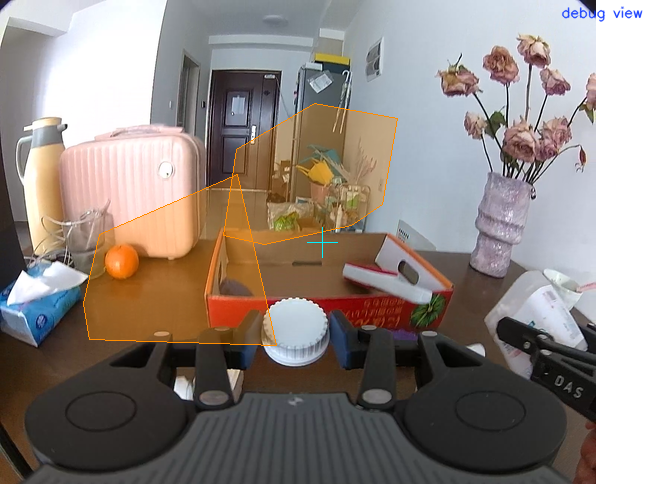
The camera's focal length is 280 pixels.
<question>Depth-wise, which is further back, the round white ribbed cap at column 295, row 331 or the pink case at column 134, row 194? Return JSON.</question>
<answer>{"answer": "pink case"}</answer>
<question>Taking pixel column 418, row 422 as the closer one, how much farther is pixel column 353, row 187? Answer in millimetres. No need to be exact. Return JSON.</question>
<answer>{"answer_mm": 1966}</answer>
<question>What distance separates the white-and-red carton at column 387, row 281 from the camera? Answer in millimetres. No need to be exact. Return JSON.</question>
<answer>{"answer_mm": 333}</answer>
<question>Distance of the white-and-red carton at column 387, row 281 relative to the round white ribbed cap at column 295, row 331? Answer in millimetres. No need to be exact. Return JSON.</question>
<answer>{"answer_mm": 227}</answer>
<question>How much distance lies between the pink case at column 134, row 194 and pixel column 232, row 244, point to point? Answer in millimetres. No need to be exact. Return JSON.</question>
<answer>{"answer_mm": 206}</answer>
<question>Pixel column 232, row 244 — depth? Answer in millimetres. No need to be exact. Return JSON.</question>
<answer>{"answer_mm": 499}</answer>
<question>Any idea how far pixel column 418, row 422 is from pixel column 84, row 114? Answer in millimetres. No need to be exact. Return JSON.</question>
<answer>{"answer_mm": 3320}</answer>
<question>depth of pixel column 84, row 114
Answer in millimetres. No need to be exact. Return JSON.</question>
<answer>{"answer_mm": 2028}</answer>
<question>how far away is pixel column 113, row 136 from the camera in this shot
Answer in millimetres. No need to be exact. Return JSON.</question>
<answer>{"answer_mm": 456}</answer>
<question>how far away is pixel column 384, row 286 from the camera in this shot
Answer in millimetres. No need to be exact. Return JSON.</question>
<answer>{"answer_mm": 336}</answer>
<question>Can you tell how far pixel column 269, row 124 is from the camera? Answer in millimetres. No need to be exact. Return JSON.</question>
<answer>{"answer_mm": 4309}</answer>
